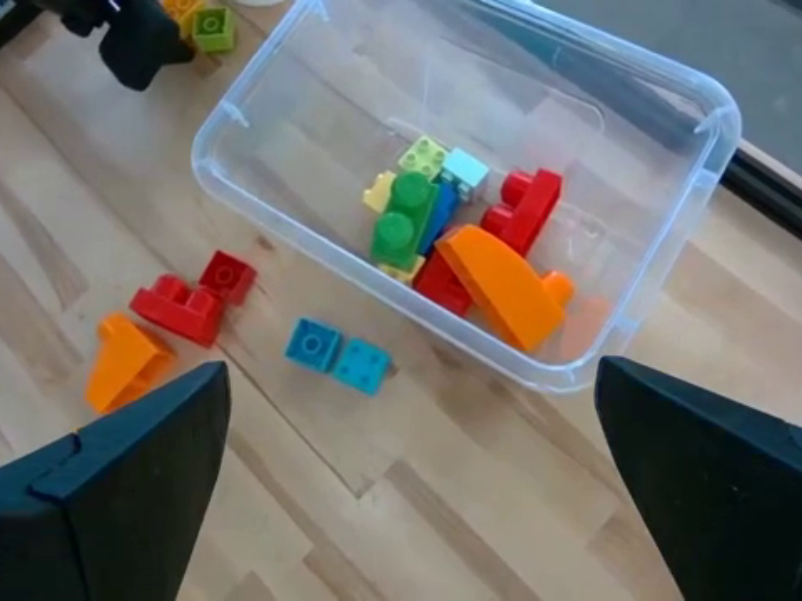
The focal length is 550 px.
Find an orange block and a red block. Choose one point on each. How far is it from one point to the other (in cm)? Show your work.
Orange block: at (134, 359), depth ≈ 40.6 cm
Red block: at (228, 277), depth ≈ 42.7 cm
Difference in the image plane ≈ 9.0 cm
Depth difference = 42.7 − 40.6 = 2.1 cm
Straight-line distance = √(difference in the image plane² + depth difference²) = √(9.0² + 2.1²) = 9.2 cm
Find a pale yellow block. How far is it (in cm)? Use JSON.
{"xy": [375, 197], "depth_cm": 41.2}
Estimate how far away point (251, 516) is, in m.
0.395
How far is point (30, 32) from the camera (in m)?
0.552
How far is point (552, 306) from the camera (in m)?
0.371
